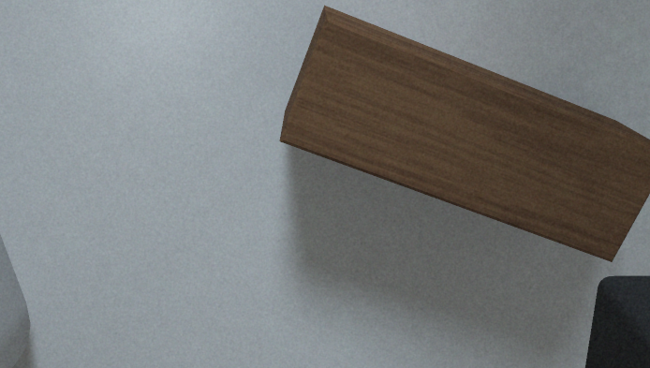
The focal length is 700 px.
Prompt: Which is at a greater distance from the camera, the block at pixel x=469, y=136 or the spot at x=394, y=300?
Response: the spot at x=394, y=300

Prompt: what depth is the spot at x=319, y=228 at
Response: around 26.5 cm

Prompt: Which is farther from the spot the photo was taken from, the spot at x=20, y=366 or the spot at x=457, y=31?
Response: the spot at x=20, y=366

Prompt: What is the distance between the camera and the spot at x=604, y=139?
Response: around 21.0 cm

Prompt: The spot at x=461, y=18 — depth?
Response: around 24.1 cm

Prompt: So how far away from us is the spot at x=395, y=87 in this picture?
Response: around 20.4 cm

